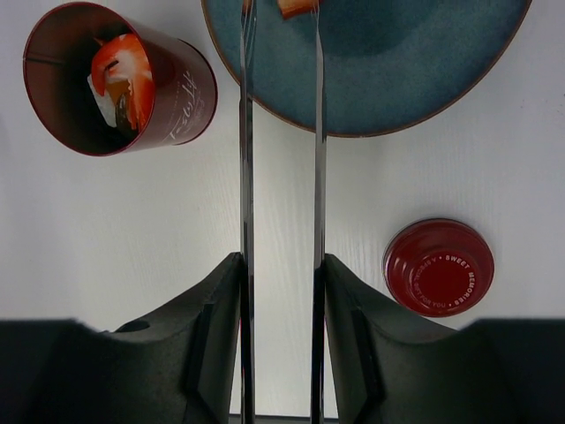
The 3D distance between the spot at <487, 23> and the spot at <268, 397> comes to 37.5 cm.
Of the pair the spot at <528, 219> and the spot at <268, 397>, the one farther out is the spot at <268, 397>.
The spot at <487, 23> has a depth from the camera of 21.9 cm.
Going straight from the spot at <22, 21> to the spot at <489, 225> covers 42.8 cm.
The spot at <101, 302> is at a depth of 36.4 cm.
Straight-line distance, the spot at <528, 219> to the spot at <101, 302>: 40.8 cm.
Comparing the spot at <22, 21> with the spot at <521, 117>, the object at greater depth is the spot at <22, 21>.
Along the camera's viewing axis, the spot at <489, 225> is 27.5 cm out.
